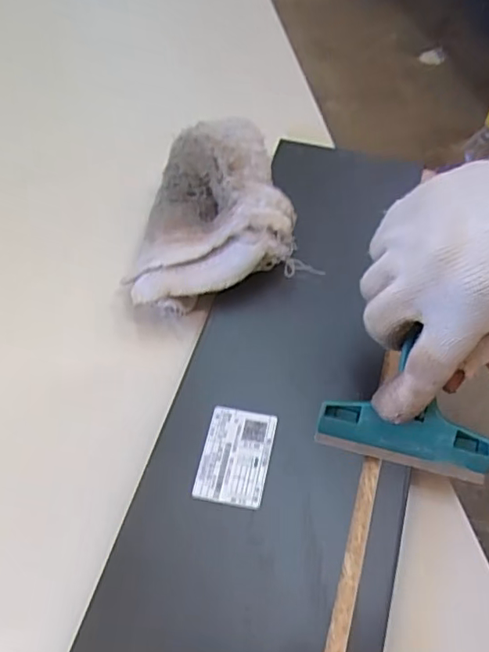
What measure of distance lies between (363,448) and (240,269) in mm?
146

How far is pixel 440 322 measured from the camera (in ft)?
0.949

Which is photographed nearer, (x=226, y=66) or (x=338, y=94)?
(x=226, y=66)

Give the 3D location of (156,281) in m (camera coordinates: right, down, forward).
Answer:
(-0.060, -0.030, 0.402)

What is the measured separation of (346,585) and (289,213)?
9.98 inches

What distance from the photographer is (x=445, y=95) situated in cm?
103.8

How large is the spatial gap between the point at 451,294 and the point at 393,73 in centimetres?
95.8

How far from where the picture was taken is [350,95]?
1098 mm

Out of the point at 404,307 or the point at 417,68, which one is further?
the point at 417,68

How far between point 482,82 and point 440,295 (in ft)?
3.068

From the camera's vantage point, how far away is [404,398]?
0.311 metres

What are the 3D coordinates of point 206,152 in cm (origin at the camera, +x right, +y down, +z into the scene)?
(-2.9, -13.1, 45.5)

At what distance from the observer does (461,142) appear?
0.960 meters

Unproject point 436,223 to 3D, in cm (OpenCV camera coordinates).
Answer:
(9.8, -5.2, 29.9)

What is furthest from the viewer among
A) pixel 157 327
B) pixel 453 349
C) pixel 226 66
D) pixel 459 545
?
pixel 226 66

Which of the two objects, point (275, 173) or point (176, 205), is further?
point (275, 173)

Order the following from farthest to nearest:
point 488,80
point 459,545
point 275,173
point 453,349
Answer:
point 488,80, point 275,173, point 459,545, point 453,349

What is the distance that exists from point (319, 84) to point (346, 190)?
0.614m

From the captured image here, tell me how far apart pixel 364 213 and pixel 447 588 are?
14.31 inches

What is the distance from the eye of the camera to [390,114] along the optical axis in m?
1.000

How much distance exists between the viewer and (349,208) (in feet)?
1.868

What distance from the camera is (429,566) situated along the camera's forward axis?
325 mm

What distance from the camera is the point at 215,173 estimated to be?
448mm
